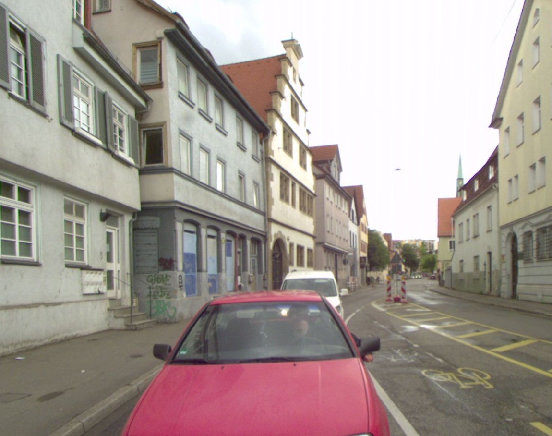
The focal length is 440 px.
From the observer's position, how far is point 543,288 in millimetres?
19811

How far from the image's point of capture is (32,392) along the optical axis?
6.14 meters

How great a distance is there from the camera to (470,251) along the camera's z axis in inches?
1355

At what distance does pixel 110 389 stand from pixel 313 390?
442 centimetres

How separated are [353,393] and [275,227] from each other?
22415 millimetres

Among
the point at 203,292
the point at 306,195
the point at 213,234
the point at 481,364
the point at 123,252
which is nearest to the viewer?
the point at 481,364

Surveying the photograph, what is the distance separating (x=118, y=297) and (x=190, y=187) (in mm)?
4665

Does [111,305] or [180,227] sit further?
[180,227]

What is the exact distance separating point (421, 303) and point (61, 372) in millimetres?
20934

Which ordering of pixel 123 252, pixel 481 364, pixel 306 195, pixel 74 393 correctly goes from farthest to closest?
pixel 306 195 > pixel 123 252 > pixel 481 364 > pixel 74 393

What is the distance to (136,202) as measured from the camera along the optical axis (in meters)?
14.0

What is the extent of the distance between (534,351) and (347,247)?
38.3 meters

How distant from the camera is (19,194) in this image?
9447mm

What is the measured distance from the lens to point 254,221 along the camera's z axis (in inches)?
888

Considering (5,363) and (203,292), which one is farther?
(203,292)

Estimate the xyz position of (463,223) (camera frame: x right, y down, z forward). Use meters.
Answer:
(16.69, 0.52, 37.74)

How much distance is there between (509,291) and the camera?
81.4 feet

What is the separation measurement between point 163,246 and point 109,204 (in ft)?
8.71

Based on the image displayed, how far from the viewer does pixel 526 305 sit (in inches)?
778

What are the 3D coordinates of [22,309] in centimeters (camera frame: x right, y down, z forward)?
(-498, 186, 895)

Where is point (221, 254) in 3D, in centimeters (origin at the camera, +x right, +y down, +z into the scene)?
(-215, 156, 1811)

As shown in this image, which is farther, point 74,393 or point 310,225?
point 310,225

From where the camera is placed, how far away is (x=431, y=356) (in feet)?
27.4
